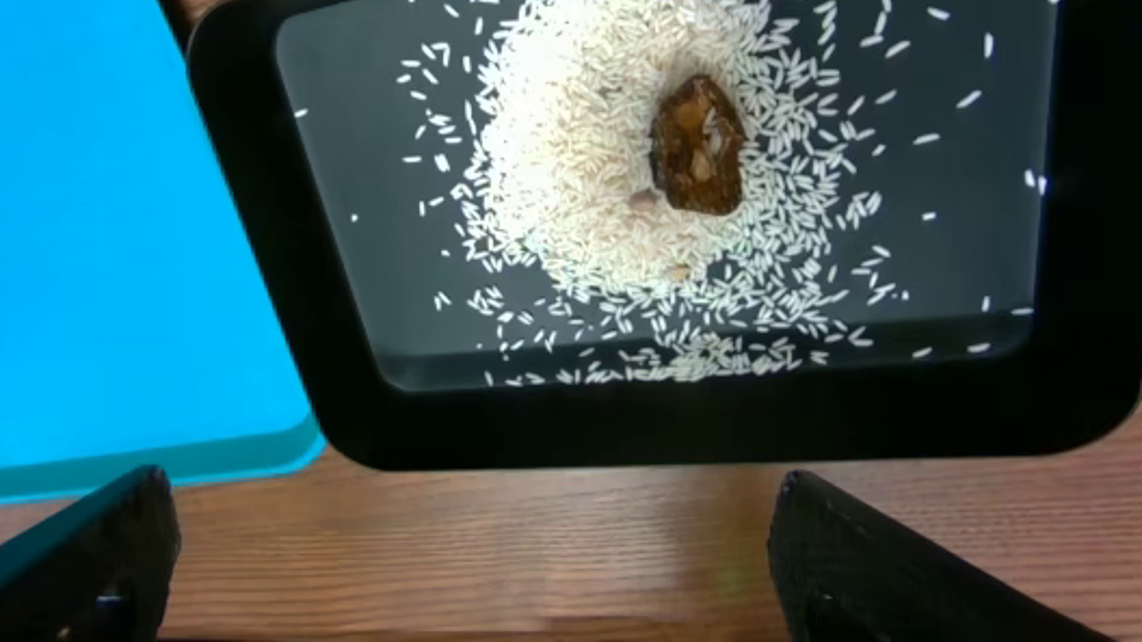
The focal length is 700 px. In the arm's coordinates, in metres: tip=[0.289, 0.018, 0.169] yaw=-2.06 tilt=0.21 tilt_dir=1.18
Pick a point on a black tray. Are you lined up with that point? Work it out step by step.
Black tray: at (1026, 400)
Where the gripper would land: (575, 142)
Error right in the image ≈ 0.158 m
Error up in the image ≈ -0.074 m
Image right, in the arm's axes = (cos(yaw), sin(yaw)) = (cos(-2.06), sin(-2.06)) = (-0.470, -0.883)
Image up, in the arm's axes = (-sin(yaw), cos(yaw)) = (0.883, -0.470)
Move = error right × image right + error up × image up = 0.158 × (-0.470, -0.883) + (-0.074) × (0.883, -0.470) = (-0.140, -0.105) m
New position = tip + move = (0.289, 0.018) + (-0.140, -0.105) = (0.149, -0.087) m
Length of the move = √((-0.140)² + (-0.105)²) = 0.175 m
Lined up (within 0.02 m)? 0.175 ≥ 0.02, so no
